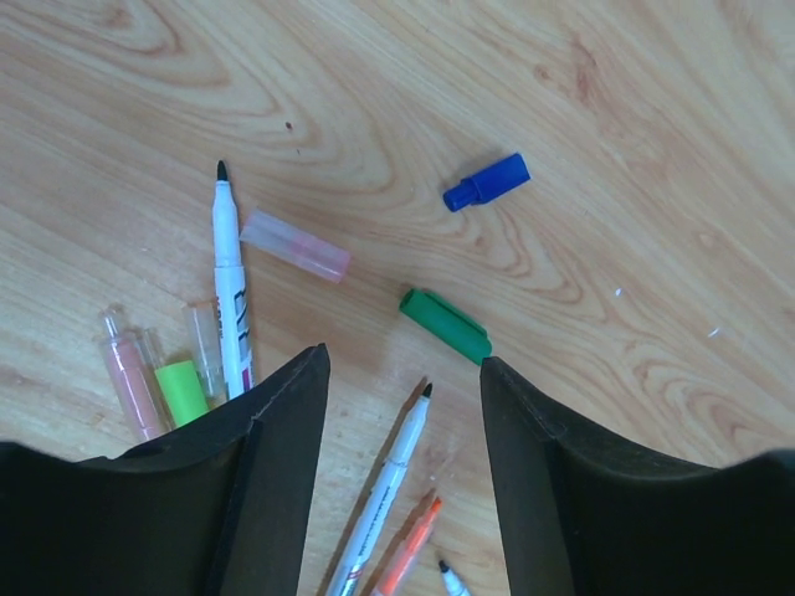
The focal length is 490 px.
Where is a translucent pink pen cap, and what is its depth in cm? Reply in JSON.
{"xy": [271, 235], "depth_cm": 16.9}
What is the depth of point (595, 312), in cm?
22.2
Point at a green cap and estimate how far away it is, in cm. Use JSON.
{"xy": [426, 307], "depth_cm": 18.9}
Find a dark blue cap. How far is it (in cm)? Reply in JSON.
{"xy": [487, 185], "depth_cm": 18.6}
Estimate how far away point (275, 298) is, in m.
0.181
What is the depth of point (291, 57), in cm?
17.2
